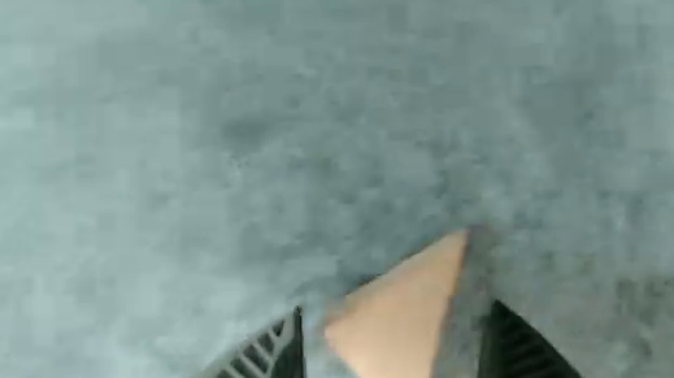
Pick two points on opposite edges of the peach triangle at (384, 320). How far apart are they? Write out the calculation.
Physical size: about 2.2 cm
Endpoints: (339, 309), (438, 335)
Size in pixels = sqrt((438 - 339)^2 + (335 - 309)^2) = 102 px
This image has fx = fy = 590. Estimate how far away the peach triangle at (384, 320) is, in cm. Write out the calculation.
Depth = focal length * physical size / size in pixels = 590 * 2.2 / 102 = 12.7 cm
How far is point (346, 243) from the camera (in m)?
0.122
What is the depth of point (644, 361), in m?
0.131
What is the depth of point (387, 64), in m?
0.111
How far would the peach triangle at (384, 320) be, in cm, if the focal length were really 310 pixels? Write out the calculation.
Depth = focal length * physical size / size in pixels = 310 * 2.2 / 102 = 6.7 cm
